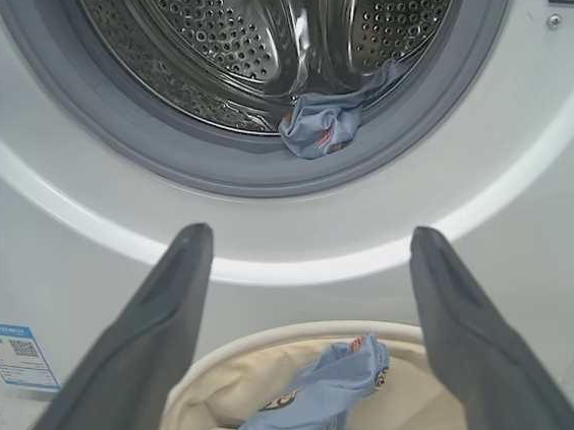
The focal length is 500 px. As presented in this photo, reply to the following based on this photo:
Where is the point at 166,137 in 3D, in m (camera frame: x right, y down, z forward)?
(-0.095, -0.061, 0.401)

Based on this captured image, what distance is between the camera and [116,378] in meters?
0.074

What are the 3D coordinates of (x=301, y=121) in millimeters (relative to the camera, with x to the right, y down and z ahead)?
(12, -76, 403)

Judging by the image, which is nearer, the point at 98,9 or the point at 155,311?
the point at 155,311

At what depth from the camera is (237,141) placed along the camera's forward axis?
1.340ft

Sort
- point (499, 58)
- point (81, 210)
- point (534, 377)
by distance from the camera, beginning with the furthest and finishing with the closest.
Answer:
point (81, 210) → point (499, 58) → point (534, 377)

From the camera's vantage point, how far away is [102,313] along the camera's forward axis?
1.601 feet

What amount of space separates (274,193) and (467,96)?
0.164m

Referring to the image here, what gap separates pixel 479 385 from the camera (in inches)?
2.85

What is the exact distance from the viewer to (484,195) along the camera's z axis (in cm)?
36.0

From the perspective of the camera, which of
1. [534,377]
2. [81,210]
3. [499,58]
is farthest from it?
[81,210]

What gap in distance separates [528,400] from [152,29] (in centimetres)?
41.8

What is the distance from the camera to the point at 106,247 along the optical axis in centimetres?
43.0

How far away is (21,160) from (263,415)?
270 mm

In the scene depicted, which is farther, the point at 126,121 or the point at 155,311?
the point at 126,121

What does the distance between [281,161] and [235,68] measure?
9.6 centimetres

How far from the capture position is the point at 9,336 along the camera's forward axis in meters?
0.533

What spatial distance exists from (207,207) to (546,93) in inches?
10.58

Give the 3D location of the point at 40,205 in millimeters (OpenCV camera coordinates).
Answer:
(-196, -8, 412)

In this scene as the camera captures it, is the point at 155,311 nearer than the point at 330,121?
Yes

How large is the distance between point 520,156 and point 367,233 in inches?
5.24

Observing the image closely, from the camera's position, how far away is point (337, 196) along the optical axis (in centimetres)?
39.4

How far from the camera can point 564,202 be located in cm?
34.1
